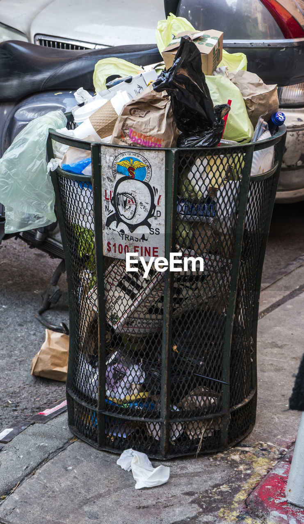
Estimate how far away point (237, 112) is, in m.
2.137
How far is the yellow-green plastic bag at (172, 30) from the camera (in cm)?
266.2
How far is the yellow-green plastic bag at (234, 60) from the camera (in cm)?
258.8
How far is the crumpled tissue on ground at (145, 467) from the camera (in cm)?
210.2
